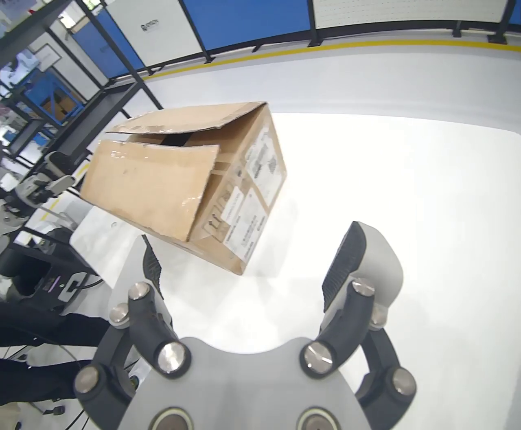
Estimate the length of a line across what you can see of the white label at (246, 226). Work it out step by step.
Actual size ≈ 10.0 cm
Endpoints: (234, 253), (259, 200)
Apparent size = sqrt((259 - 234)^2 + (253 - 200)^2) = 59 px
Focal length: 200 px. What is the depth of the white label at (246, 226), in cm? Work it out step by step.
Depth = focal length * actual size / apparent size = 200 * 10.0 / 59 = 33.9 cm
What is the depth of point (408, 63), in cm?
131.4
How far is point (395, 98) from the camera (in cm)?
120.7
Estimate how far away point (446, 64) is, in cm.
119.6
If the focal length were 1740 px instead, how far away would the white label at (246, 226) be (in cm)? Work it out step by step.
Depth = focal length * actual size / apparent size = 1740 * 10.0 / 59 = 294.9 cm
